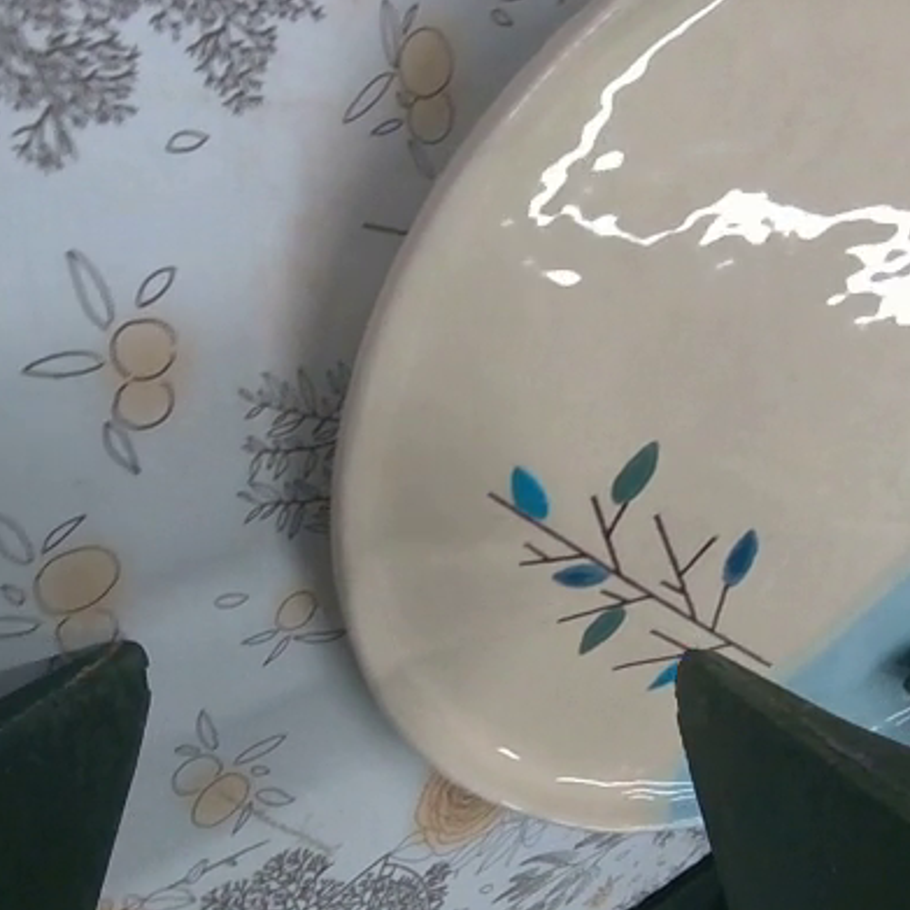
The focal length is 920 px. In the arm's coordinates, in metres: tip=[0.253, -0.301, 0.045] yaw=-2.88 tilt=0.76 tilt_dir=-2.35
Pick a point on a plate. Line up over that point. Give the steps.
Plate: pixel (785, 317)
Where the gripper would land: (347, 622)
Error right in the image ≈ 0.084 m
Error up in the image ≈ 0.045 m
Image right, in the arm's axes = (cos(yaw), sin(yaw)) = (cos(-2.88), sin(-2.88)) = (-0.966, -0.259)
Image up, in the arm's axes = (-sin(yaw), cos(yaw)) = (0.259, -0.966)
Move = error right * image right + error up * image up = 0.084 * (-0.966, -0.259) + 0.045 * (0.259, -0.966) = (-0.069, -0.065) m
New position = tip + move = (0.253, -0.301) + (-0.069, -0.065) = (0.184, -0.366) m
Distance to move = sqrt((-0.069)^2 + (-0.065)^2) = 0.095 m
Lined up to begin with (within 0.02 m)? 0.095 >= 0.02, so no
